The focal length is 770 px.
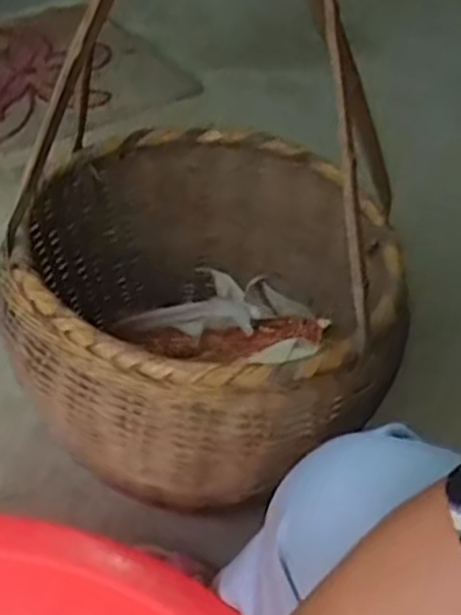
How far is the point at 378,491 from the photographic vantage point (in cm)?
37.3

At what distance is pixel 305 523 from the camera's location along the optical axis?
1.292ft

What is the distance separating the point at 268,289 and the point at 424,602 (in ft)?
2.402

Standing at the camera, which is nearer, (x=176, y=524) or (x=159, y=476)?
(x=159, y=476)

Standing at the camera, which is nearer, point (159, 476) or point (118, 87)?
point (159, 476)

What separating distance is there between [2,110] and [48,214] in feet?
2.239

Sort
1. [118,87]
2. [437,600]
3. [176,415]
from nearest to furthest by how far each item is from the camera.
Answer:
[437,600]
[176,415]
[118,87]

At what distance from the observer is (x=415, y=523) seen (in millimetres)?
318

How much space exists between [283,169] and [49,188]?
10.71 inches

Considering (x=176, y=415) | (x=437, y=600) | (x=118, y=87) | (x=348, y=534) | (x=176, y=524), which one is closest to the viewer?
(x=437, y=600)

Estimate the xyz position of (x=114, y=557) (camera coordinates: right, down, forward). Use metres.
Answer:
(-0.097, 0.209, 0.636)

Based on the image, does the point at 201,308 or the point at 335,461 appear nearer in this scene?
the point at 335,461

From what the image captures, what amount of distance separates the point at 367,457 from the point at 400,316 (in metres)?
0.384

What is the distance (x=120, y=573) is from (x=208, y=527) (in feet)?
0.974

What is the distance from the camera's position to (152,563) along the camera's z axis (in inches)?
24.98

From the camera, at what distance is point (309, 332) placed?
3.114 ft

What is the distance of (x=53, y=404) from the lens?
27.05 inches

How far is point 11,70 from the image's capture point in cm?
157.0

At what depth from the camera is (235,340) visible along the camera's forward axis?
97.0 cm

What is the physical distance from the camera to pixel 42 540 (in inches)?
25.04

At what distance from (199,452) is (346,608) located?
1.204 feet

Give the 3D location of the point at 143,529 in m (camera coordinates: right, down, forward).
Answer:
(-0.105, 0.269, 0.920)

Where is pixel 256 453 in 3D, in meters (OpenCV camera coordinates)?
(0.022, 0.127, 0.668)
